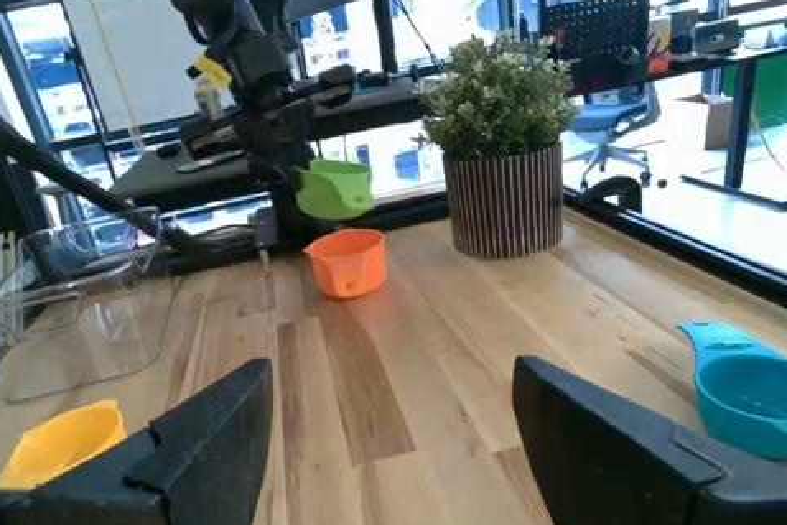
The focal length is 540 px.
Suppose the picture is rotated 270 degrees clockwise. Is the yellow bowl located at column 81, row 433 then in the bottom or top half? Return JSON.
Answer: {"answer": "bottom"}
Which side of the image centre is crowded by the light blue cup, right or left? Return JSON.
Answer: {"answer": "right"}
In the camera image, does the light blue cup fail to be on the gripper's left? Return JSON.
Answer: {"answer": "yes"}
